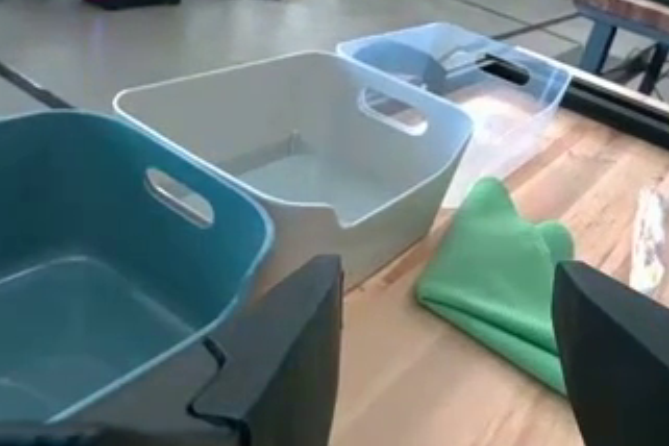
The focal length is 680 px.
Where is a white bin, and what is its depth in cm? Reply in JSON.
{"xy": [344, 159], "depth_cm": 49.7}
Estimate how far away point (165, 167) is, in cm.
31.4
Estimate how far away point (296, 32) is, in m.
3.773
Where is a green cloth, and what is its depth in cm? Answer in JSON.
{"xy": [488, 280], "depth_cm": 39.8}
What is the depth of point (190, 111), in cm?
39.8
